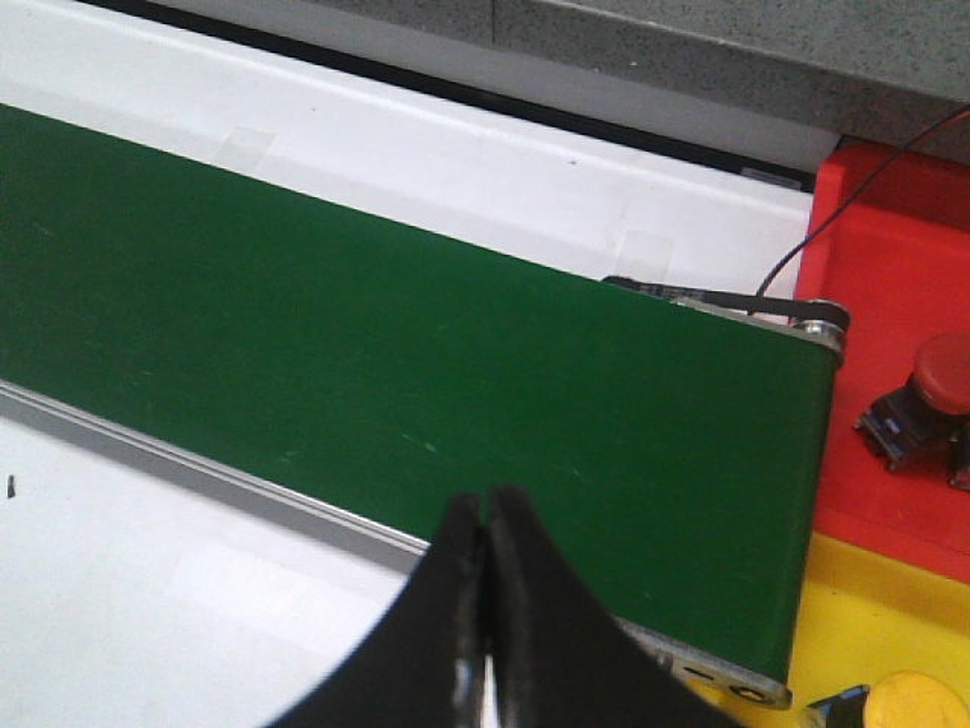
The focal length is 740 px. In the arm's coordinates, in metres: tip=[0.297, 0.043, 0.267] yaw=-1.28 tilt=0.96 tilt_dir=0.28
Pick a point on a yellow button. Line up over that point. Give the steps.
Yellow button: at (904, 698)
Where the gripper would land: below the picture
Offset right in the picture ~ 0.144 m
Offset up in the picture ~ 0.006 m
Picture right, in the arm's axes = (cos(yaw), sin(yaw)) = (cos(-1.28), sin(-1.28)) = (0.287, -0.958)
Picture up, in the arm's axes = (-sin(yaw), cos(yaw)) = (0.958, 0.287)
Move = offset right * picture right + offset up * picture up = 0.144 * (0.287, -0.958) + 0.006 * (0.958, 0.287) = (0.047, -0.136) m
Target = tip + move = (0.297, 0.043) + (0.047, -0.136) = (0.344, -0.093) m
Length of the move = sqrt(0.047**2 + (-0.136)**2) = 0.144 m
Lined up before moving (within 0.02 m)? 0.144 >= 0.02, so no
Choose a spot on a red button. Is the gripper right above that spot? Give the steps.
Red button: at (941, 372)
Where the gripper would land: below the picture
Offset right in the picture ~ 0.198 m
Offset up in the picture ~ 0.136 m
Picture right, in the arm's axes = (cos(yaw), sin(yaw)) = (cos(-1.28), sin(-1.28)) = (0.287, -0.958)
Picture up, in the arm's axes = (-sin(yaw), cos(yaw)) = (0.958, 0.287)
Move = offset right * picture right + offset up * picture up = 0.198 * (0.287, -0.958) + 0.136 * (0.958, 0.287) = (0.187, -0.151) m
Target = tip + move = (0.297, 0.043) + (0.187, -0.151) = (0.484, -0.108) m
Length of the move = sqrt(0.187**2 + (-0.151)**2) = 0.240 m
Lined up (within 0.02 m)? 0.240 >= 0.02, so no
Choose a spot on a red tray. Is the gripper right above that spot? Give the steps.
Red tray: at (894, 258)
Where the gripper would land: below the picture
Offset right in the picture ~ 0.247 m
Offset up in the picture ~ 0.259 m
Picture right, in the arm's axes = (cos(yaw), sin(yaw)) = (cos(-1.28), sin(-1.28)) = (0.287, -0.958)
Picture up, in the arm's axes = (-sin(yaw), cos(yaw)) = (0.958, 0.287)
Move = offset right * picture right + offset up * picture up = 0.247 * (0.287, -0.958) + 0.259 * (0.958, 0.287) = (0.319, -0.162) m
Target = tip + move = (0.297, 0.043) + (0.319, -0.162) = (0.616, -0.119) m
Length of the move = sqrt(0.319**2 + (-0.162)**2) = 0.358 m
Lined up (within 0.02 m)? 0.358 >= 0.02, so no
